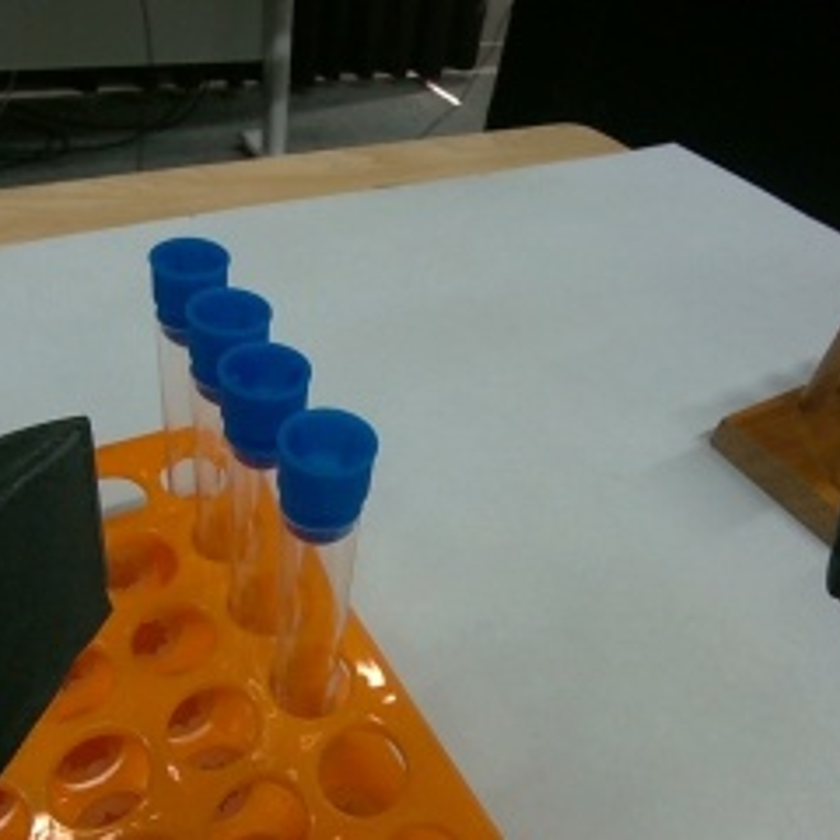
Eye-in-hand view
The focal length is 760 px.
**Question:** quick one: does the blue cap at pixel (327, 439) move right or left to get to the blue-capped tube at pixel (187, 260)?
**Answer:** left

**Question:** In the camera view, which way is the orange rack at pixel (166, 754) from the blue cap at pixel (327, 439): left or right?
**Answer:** left

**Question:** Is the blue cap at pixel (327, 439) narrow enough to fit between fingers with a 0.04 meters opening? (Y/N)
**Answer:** Y

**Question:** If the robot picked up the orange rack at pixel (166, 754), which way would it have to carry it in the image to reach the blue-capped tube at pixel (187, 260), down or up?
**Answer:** up

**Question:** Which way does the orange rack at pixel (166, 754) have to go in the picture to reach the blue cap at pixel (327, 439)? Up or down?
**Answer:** up

